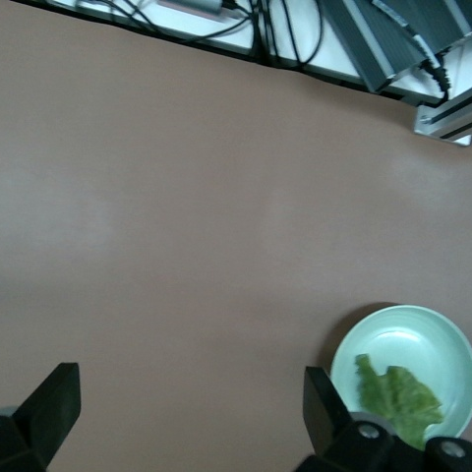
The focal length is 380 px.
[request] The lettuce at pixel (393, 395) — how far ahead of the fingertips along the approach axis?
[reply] Around 30.6 cm to go.
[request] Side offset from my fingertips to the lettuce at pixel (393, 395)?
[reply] Looks like 23.6 cm right.
